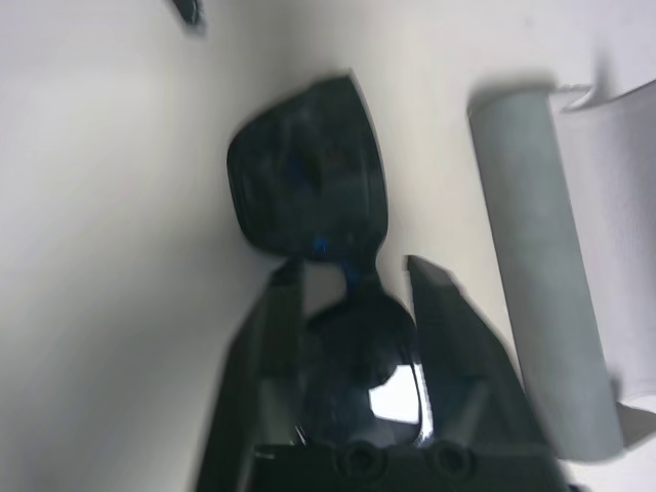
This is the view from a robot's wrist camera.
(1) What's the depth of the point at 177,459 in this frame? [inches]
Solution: From the lens, the point at 177,459 is about 5.6 in away.
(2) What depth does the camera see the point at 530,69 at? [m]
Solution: The point at 530,69 is at a depth of 0.206 m.
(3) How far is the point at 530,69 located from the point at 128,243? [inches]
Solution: The segment joining the point at 530,69 and the point at 128,243 has a length of 8.2 in.
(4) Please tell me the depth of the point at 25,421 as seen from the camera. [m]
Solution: Seen from the camera, the point at 25,421 lies at a depth of 0.129 m.
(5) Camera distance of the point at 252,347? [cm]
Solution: Relative to the camera, the point at 252,347 sits at a depth of 8.6 cm.
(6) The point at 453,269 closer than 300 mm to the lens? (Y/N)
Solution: Y
